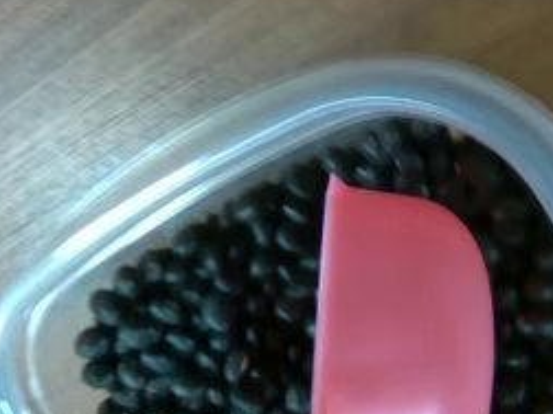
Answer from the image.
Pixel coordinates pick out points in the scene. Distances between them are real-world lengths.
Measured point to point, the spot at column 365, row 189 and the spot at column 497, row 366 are 5.4 cm apart.
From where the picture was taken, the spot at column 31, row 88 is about 24.8 cm away.
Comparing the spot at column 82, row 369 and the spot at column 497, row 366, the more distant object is the spot at column 82, row 369.
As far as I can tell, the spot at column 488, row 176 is 15.9 cm from the camera.
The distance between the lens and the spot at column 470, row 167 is 16.1 cm.
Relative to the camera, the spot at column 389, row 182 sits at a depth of 17.2 cm.
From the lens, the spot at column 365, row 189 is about 16.7 cm away.
